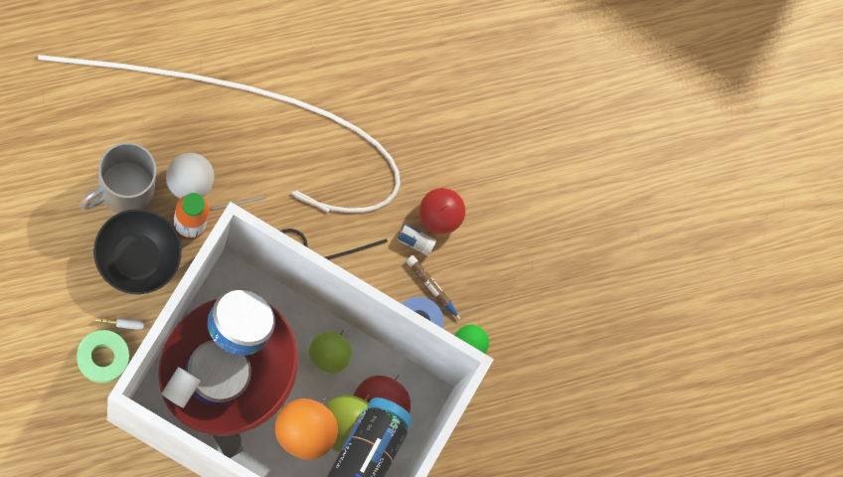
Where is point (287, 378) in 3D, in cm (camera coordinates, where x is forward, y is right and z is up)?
(291.1, -17.8, -18.6)

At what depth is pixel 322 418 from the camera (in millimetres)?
2842

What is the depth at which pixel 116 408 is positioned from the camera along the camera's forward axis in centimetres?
282.6

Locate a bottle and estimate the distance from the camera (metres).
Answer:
(191, 216), 2.947 metres

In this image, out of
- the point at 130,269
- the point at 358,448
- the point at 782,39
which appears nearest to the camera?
the point at 358,448

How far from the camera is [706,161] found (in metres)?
3.190

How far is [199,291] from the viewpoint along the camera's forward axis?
3038 millimetres

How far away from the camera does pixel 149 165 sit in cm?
301.1

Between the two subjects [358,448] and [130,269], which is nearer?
[358,448]

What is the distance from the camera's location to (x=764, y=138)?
3210 mm

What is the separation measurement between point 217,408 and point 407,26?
636mm

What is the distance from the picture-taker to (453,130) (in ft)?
10.315

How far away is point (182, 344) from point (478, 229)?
0.465 m

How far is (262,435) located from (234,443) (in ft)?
0.237

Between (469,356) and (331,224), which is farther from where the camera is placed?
(331,224)

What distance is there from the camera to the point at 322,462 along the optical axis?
3.012 metres

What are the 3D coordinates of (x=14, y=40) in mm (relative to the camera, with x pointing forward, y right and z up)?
(3079, -572, 279)

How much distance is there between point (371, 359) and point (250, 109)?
39.5 cm

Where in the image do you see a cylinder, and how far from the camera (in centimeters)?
[180,388], 285.6 centimeters
